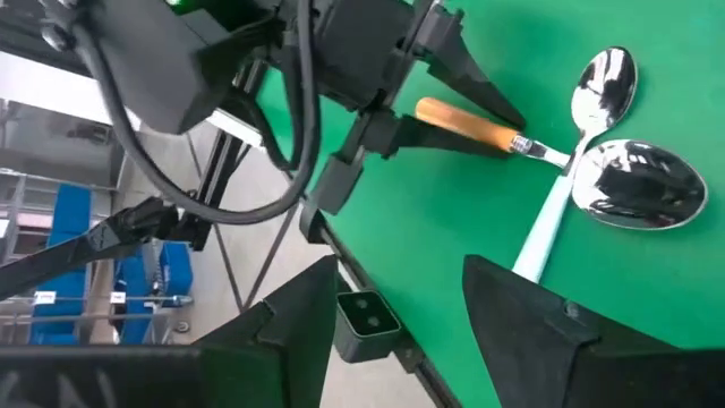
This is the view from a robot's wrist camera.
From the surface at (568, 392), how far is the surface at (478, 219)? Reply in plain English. Between the surface at (568, 392) and the surface at (478, 219), the distance is 7.4 inches.
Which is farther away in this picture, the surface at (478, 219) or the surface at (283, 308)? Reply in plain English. Of the surface at (478, 219) and the surface at (283, 308), the more remote from the camera is the surface at (478, 219).
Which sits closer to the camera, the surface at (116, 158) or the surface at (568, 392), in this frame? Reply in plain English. Between the surface at (116, 158) and the surface at (568, 392), the lens is nearest to the surface at (568, 392).
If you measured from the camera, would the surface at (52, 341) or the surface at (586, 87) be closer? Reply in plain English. From the camera's viewpoint, the closer of the surface at (52, 341) and the surface at (586, 87) is the surface at (586, 87).
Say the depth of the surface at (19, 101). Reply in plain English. The z-distance from the camera to the surface at (19, 101) is 132.5 inches.
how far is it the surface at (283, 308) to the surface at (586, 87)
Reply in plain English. The surface at (586, 87) lies at a distance from the surface at (283, 308) of about 7.7 inches.
